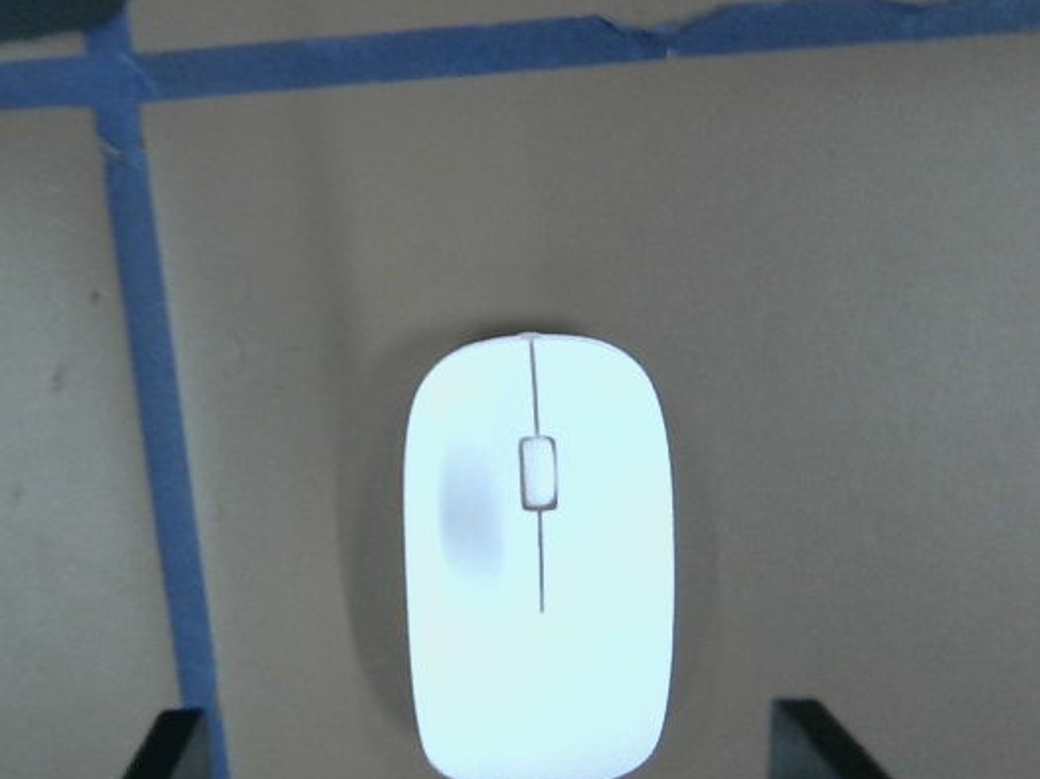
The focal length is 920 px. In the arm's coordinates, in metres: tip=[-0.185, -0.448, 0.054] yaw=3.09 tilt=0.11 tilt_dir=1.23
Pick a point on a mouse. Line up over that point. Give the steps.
Mouse: pixel (536, 451)
Spot straight below the gripper: (475, 615)
Error right in the picture ≈ 0.014 m
Error up in the picture ≈ 0.037 m
Picture right, in the arm's axes = (cos(yaw), sin(yaw)) = (cos(3.09), sin(3.09)) = (-0.999, 0.052)
Picture up, in the arm's axes = (-sin(yaw), cos(yaw)) = (-0.052, -0.999)
Move = error right × picture right + error up × picture up = 0.014 × (-0.999, 0.052) + 0.037 × (-0.052, -0.999) = (-0.016, -0.036) m
New position = tip + move = (-0.185, -0.448) + (-0.016, -0.036) = (-0.201, -0.484) m
Distance to move = √((-0.016)² + (-0.036)²) = 0.039 m
Lined up already (within 0.02 m)? 0.039 ≥ 0.02, so no
